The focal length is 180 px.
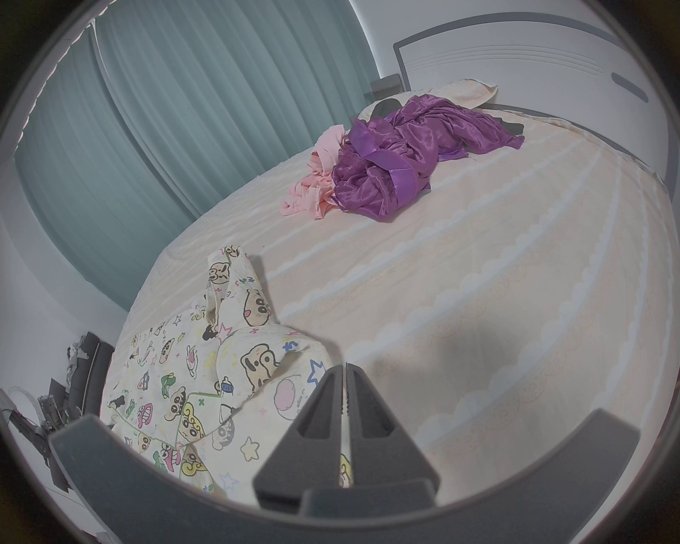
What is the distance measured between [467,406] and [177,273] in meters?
0.702

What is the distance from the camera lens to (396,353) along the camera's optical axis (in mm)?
133

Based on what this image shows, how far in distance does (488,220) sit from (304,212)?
30.3cm

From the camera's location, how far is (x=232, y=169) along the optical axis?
110.0 cm

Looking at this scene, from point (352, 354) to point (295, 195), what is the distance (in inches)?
13.43

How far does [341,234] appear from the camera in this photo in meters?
0.253

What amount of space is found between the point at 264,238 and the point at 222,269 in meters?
0.103

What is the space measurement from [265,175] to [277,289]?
84.5 centimetres

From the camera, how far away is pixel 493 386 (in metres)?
0.089

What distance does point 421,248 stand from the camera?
186mm

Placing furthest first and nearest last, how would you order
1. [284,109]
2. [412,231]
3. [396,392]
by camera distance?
1. [284,109]
2. [412,231]
3. [396,392]

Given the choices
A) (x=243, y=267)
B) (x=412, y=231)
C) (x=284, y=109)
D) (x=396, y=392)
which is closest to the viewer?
(x=396, y=392)

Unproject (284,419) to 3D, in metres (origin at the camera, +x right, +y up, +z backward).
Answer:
(-0.045, -0.122, -0.124)

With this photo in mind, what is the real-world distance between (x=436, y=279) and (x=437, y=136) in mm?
313

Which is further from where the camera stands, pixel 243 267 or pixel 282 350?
pixel 243 267

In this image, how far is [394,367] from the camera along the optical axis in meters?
0.127

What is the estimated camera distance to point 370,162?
249mm

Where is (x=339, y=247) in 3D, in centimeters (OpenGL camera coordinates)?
(0.0, 3.2, -23.6)

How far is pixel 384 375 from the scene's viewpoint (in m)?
0.125

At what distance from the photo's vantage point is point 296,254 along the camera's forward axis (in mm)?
263

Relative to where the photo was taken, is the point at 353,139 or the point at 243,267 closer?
the point at 243,267

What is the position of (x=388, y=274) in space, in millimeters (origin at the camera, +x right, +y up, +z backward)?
(50, -2, -182)

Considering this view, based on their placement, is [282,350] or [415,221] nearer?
[282,350]
